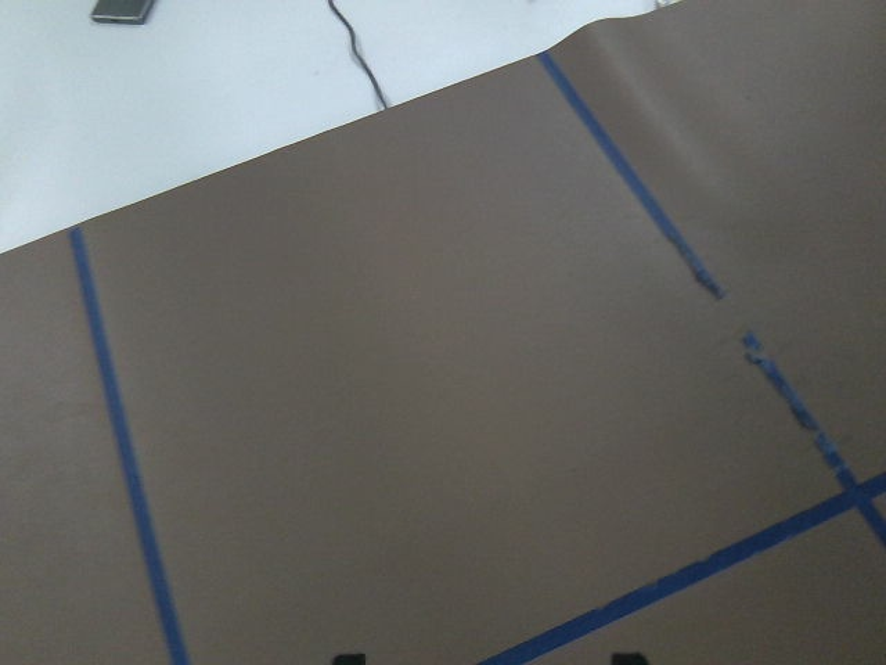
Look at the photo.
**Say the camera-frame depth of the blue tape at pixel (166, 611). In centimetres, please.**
Around 37.8cm.

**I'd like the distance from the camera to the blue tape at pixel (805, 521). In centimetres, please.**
It's roughly 37.2cm from the lens.

